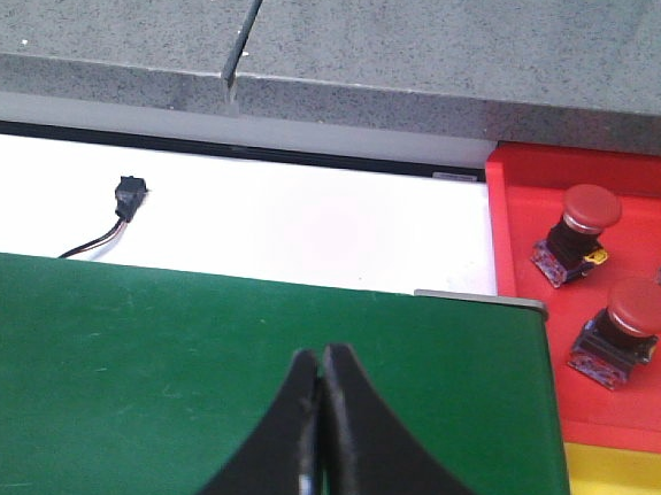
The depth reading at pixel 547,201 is 48.6 cm.
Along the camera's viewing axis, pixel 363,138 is 48.6 cm out.
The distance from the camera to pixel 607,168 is 46.6 cm.
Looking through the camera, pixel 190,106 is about 45.7 cm away.
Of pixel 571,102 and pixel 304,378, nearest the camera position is pixel 304,378.
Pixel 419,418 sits 29.7 cm from the camera.
